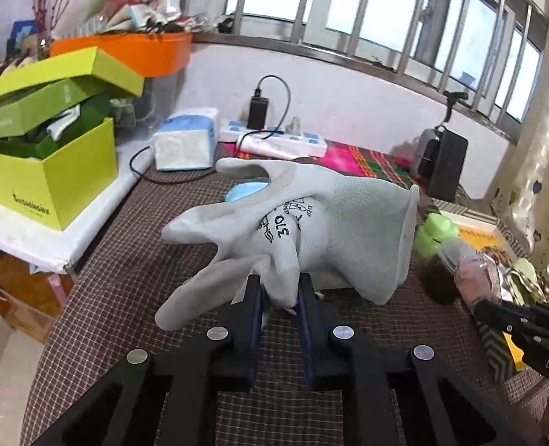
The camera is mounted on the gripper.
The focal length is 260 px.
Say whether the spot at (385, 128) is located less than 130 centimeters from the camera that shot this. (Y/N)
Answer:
Y
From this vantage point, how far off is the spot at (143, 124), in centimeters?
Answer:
45.8 centimeters
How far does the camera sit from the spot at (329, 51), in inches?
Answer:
20.3 inches
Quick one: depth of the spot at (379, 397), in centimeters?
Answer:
5.0 centimeters
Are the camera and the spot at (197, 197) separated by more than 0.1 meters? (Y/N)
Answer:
Y
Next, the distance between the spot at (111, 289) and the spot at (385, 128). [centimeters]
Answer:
68.5 centimeters
